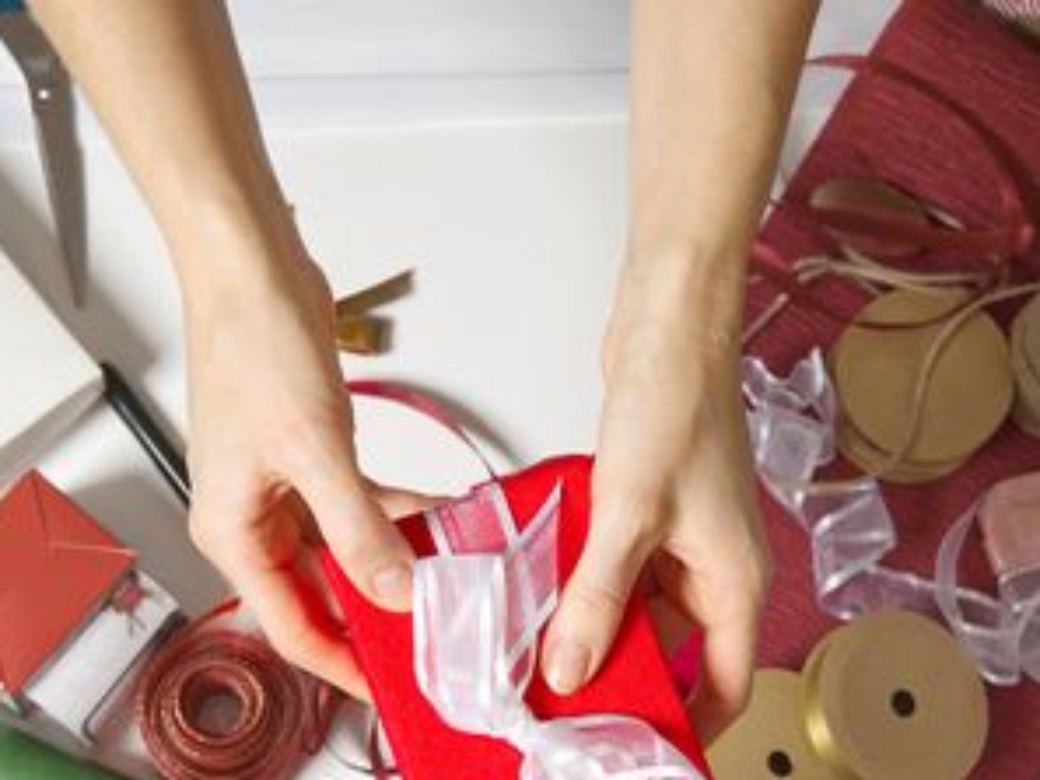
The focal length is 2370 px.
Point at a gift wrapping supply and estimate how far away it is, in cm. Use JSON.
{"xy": [229, 715], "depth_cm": 112.9}
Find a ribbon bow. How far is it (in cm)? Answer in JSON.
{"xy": [562, 757], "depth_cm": 89.7}
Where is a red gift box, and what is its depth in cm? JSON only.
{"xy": [488, 767], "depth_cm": 90.7}
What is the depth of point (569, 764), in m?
0.897
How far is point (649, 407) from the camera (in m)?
0.929
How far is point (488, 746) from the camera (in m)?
0.907
